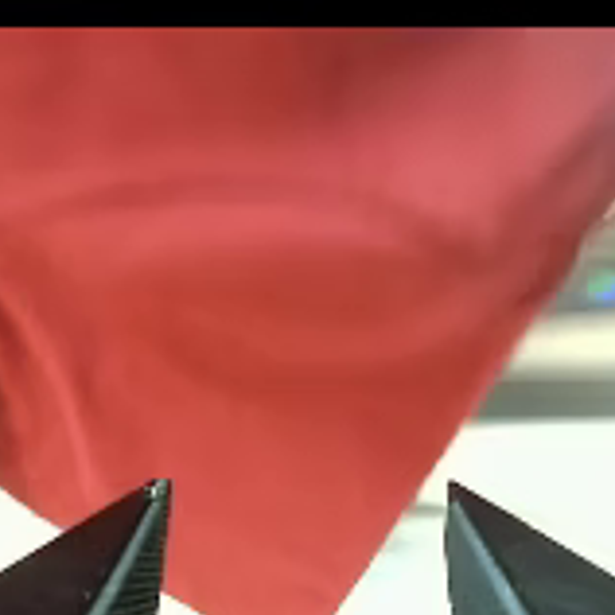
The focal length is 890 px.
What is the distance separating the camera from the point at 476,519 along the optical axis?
0.142 metres

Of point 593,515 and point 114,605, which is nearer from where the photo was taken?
point 114,605

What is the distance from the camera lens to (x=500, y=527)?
0.139 m

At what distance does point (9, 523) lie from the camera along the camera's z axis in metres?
0.375

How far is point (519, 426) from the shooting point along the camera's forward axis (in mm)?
240

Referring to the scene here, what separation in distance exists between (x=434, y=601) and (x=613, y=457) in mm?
88

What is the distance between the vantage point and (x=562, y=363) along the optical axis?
0.743 ft

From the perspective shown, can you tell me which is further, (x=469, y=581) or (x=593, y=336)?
(x=593, y=336)

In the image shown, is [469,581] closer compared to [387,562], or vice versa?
[469,581]

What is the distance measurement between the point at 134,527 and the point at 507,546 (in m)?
0.057

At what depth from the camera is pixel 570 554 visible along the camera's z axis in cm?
12.8

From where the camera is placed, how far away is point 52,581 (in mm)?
114

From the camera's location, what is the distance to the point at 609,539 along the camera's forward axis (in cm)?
24.4

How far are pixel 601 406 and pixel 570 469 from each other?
0.074ft

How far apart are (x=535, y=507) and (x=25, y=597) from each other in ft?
0.572

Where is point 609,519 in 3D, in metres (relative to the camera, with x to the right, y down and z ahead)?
(0.082, 0.058, 0.242)

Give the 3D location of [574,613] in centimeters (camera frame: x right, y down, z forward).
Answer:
(3.4, 3.8, 11.0)

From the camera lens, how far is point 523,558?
127 millimetres

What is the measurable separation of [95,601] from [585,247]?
0.465 feet

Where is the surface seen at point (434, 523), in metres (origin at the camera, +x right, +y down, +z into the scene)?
(0.039, 0.067, 0.272)
